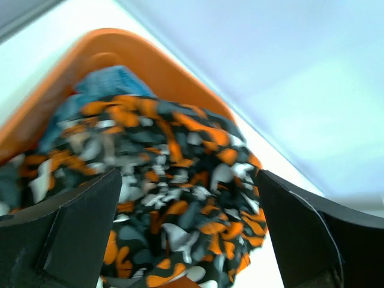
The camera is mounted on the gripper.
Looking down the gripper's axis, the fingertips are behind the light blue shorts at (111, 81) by 19.9 cm.
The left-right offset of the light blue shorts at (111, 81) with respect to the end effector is 11.4 cm to the left.
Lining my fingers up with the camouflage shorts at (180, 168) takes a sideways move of 1.5 cm to the left.
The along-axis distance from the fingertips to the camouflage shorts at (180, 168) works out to 9.2 cm.
